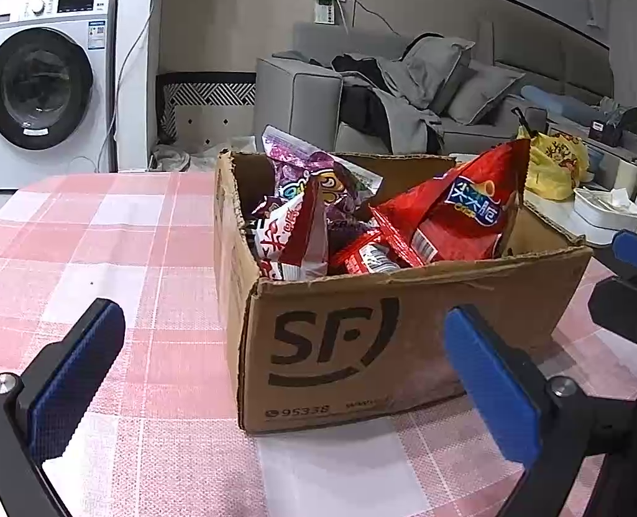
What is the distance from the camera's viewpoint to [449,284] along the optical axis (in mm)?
200

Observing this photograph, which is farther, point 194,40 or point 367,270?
point 194,40

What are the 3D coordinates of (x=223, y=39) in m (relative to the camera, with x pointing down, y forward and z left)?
(-1.316, 1.992, 0.566)

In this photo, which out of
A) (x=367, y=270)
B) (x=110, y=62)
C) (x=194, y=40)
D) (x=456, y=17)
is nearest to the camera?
(x=367, y=270)

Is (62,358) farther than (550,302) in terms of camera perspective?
No

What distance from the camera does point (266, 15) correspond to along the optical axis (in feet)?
6.523

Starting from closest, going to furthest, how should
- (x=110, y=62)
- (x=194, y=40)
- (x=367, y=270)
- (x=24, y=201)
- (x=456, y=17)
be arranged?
(x=367, y=270)
(x=24, y=201)
(x=110, y=62)
(x=194, y=40)
(x=456, y=17)

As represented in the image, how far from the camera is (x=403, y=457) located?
23.7 cm

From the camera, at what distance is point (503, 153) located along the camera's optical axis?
21.5 centimetres

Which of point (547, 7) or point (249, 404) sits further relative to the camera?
point (547, 7)

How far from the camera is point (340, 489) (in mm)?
213

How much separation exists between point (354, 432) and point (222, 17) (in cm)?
235.2

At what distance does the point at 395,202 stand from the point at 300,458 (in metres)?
0.193

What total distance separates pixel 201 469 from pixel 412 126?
1.630 metres

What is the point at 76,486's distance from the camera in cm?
17.2

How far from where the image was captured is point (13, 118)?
1264mm

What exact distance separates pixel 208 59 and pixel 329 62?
75.7 cm

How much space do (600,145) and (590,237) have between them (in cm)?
95.7

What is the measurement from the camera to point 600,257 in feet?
2.875

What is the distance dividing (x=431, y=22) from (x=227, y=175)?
2791 mm

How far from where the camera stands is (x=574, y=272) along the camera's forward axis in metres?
0.243

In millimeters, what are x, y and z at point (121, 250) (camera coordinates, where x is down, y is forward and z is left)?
(-3, 404, 227)

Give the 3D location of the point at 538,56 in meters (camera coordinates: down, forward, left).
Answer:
(-1.738, 2.741, -2.097)
